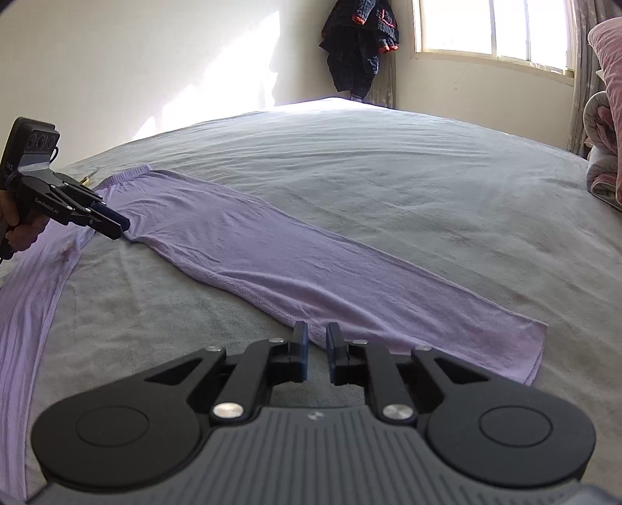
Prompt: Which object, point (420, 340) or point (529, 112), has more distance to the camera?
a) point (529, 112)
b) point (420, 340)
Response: a)

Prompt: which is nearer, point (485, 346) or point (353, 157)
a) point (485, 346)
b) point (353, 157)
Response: a)

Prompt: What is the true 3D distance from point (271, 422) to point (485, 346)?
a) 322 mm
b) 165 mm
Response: b)

